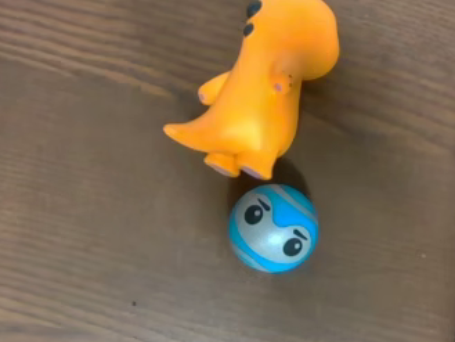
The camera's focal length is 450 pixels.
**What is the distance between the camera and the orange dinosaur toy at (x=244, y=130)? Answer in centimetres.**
28.2 cm.

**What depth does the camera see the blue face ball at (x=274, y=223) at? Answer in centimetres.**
27.1 cm.

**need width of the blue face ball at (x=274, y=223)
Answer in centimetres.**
5.5 cm.

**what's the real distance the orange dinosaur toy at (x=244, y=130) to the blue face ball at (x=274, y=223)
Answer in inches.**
2.5 in.

